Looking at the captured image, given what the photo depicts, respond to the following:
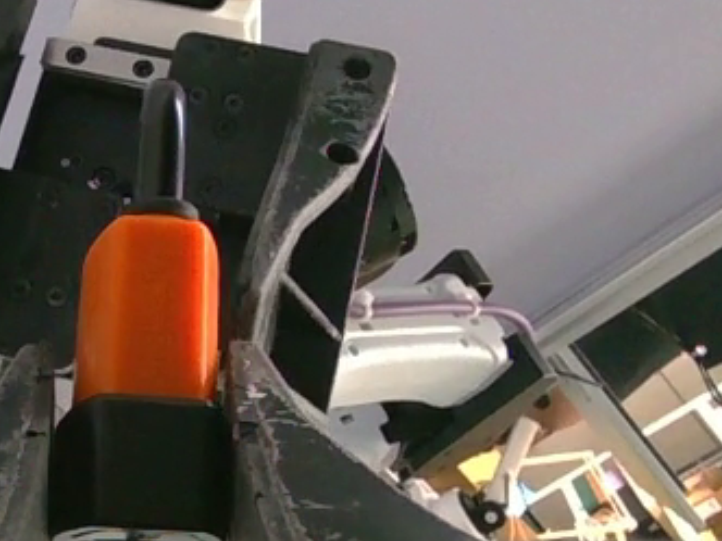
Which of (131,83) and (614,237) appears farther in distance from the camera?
(614,237)

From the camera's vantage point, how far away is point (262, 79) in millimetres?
255

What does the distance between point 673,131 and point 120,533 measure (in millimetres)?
775

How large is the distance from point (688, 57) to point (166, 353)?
0.749 metres

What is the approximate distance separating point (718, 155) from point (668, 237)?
0.252 feet

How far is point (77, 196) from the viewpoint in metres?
0.239

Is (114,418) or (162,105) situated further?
(162,105)

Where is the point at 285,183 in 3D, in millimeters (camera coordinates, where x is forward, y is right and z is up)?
(208, -17, 19)

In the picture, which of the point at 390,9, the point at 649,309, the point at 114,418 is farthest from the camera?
the point at 649,309

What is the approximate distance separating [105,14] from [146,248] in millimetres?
172

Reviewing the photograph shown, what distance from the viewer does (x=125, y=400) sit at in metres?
0.112

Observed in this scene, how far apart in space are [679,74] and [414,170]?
216 millimetres

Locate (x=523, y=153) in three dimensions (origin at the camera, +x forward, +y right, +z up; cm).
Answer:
(80.9, 12.7, 9.7)

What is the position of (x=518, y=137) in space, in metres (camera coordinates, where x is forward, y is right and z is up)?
(0.803, 0.123, 0.109)

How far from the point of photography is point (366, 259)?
13.40 inches

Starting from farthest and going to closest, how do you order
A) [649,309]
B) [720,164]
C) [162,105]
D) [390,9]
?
[649,309] > [720,164] > [390,9] > [162,105]

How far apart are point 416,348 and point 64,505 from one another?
0.379 m

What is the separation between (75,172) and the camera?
0.254 meters

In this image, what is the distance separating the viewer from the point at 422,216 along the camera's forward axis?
2.692ft

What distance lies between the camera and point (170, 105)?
15.1 centimetres

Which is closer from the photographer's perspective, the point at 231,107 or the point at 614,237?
the point at 231,107

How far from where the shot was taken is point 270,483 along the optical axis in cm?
9.0

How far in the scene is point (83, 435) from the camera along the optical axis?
0.361 feet
